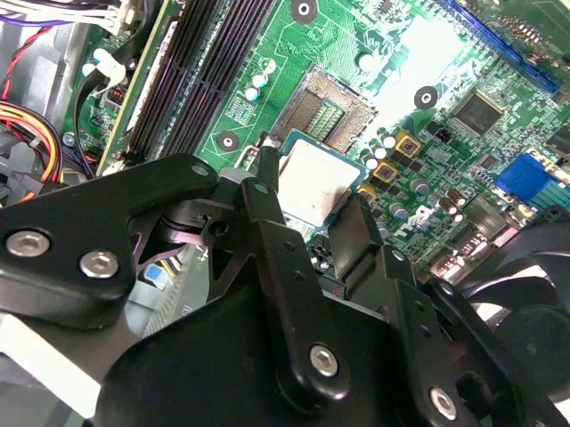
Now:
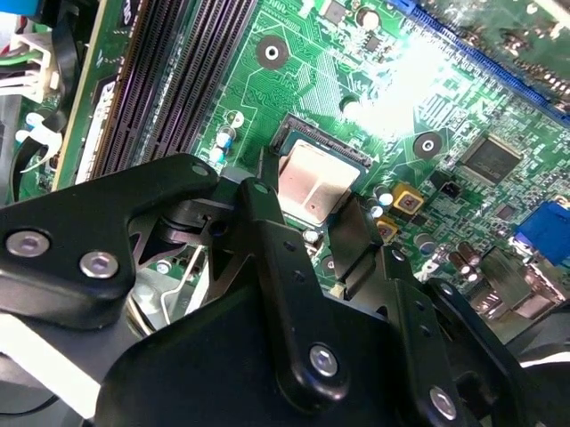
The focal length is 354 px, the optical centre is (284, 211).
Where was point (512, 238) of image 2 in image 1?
[493, 187]
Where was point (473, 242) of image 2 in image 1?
[460, 189]
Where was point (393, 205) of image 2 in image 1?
[395, 148]
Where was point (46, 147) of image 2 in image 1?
[109, 78]
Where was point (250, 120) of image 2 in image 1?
[281, 67]
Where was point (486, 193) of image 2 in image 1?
[473, 144]
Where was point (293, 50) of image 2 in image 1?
[321, 8]
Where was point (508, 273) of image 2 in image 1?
[489, 217]
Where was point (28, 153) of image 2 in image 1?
[91, 85]
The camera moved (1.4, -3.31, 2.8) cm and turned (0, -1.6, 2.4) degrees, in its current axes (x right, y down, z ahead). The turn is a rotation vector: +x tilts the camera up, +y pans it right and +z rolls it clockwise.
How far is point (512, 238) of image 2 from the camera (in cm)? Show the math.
Same point in image 1: (493, 187)
Lens distortion: small
With the camera's turn undone = (493, 187) rotated by (0, 1.6, -2.4) degrees = (505, 177)
Disparity in y = 177 - 238 = -61 px
Pixels from centre = 177 - 211 = -34 px
Depth = (focal length · move down - pixels from centre · move ahead) / disparity = (354 · (-3.31) - (-34) · 2.8) / (-61) = (-1171.74 - (-95.2)) / (-61) = -1076.54 / (-61) = 17.6 cm
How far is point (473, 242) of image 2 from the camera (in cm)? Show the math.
Same point in image 1: (460, 189)
Lens distortion: small
With the camera's turn undone = (460, 189) rotated by (0, 1.6, -2.4) degrees = (471, 181)
Disparity in y = 181 - 242 = -61 px
Pixels from centre = 181 - 211 = -30 px
Depth = (focal length · move down - pixels from centre · move ahead) / disparity = (354 · (-3.31) - (-30) · 2.8) / (-61) = (-1171.74 - (-84)) / (-61) = -1087.74 / (-61) = 17.8 cm
